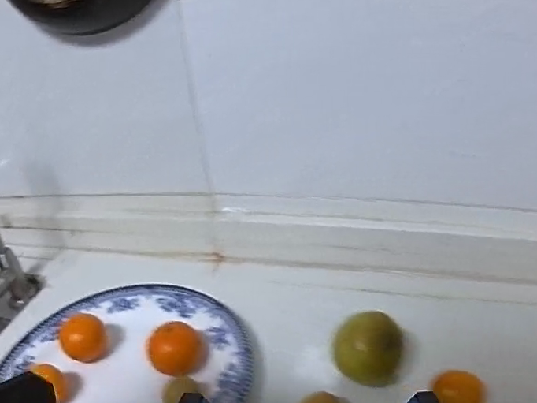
Prompt: What sign is the green fruit at (368, 348)'s horizontal offset from centre if rightward counts as positive, negative or positive?
Response: positive

Prompt: If the green fruit at (368, 348) were knocked straight sideways toward the closer of the photo's left and right edges, which edge would it head for, left or right?
Response: right

